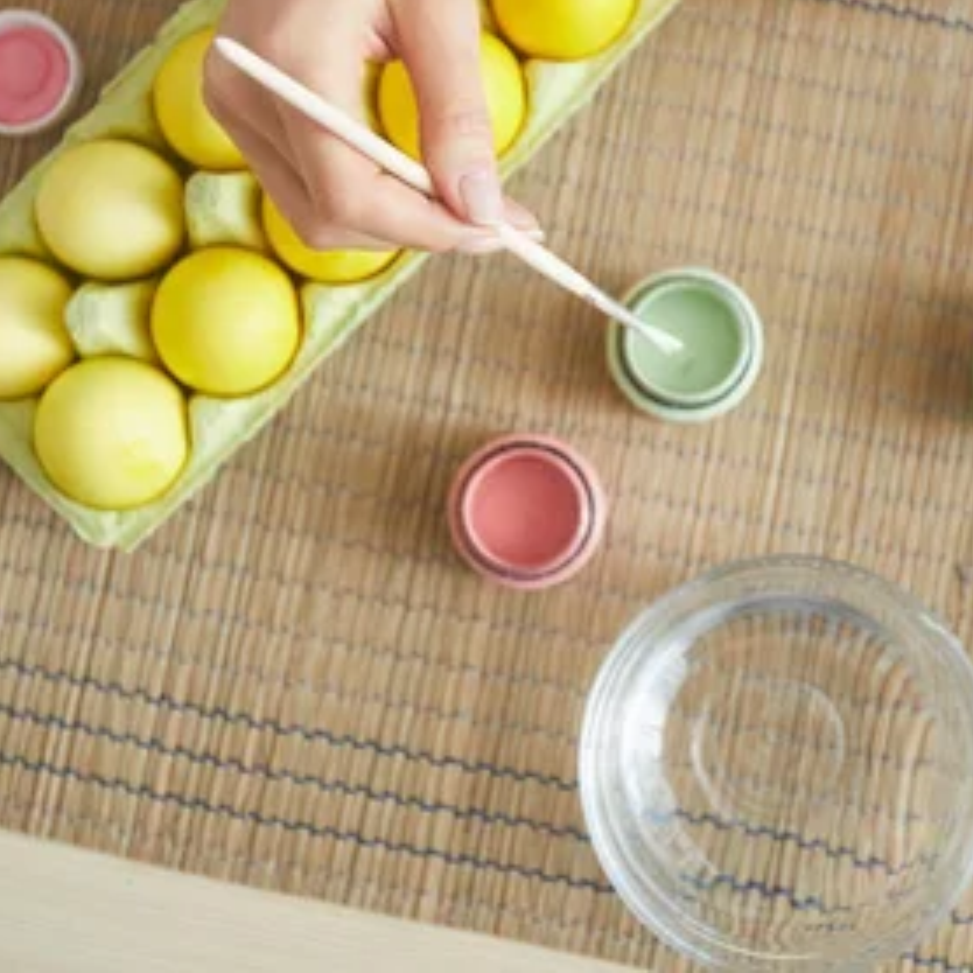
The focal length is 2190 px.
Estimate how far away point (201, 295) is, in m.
0.63
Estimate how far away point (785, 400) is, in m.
0.67
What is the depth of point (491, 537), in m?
0.66
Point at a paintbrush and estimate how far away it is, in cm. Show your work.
Pixel: (428, 187)
Endpoints: (215, 40), (680, 351)
Apparent size = √((680 - 215)² + (351 - 40)²) = 559 px
Physical size ≈ 13.8 cm
Depth = focal length · physical size / apparent size = 2190 · 13.8 / 559 = 54.1 cm
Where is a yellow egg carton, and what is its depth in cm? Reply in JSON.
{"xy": [236, 211], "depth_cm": 63.9}
